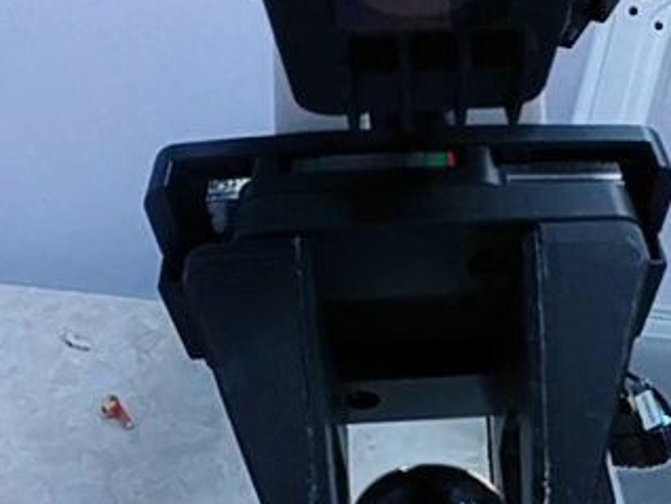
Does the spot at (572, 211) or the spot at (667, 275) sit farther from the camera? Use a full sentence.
Looking at the spot at (572, 211) and the spot at (667, 275), the one further back is the spot at (667, 275).
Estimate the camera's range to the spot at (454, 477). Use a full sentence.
The distance between the camera and the spot at (454, 477) comes out to 8.0 cm.
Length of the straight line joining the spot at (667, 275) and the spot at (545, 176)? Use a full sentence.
Between the spot at (667, 275) and the spot at (545, 176), the distance is 63.5 cm.
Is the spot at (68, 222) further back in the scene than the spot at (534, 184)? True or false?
True.
